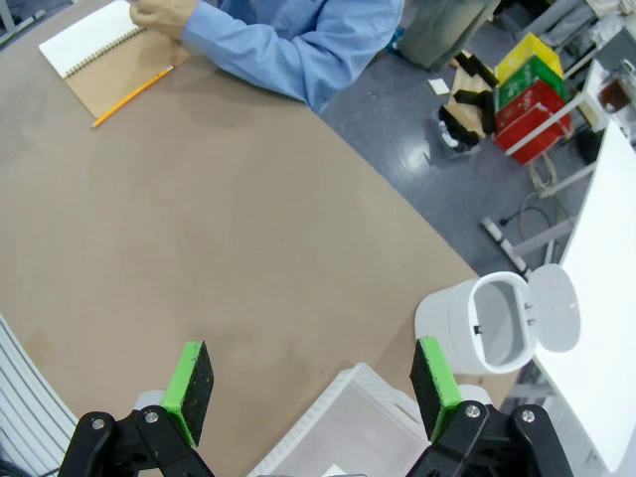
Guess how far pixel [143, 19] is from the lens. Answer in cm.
Around 41.2 centimetres
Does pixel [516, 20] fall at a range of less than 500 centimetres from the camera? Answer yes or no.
Yes
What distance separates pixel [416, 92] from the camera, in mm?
Around 1931 millimetres
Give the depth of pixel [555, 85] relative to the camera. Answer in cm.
Around 178.5 centimetres
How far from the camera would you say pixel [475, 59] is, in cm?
Around 217.9 centimetres
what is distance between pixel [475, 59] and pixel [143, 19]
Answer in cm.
Around 247.2 centimetres
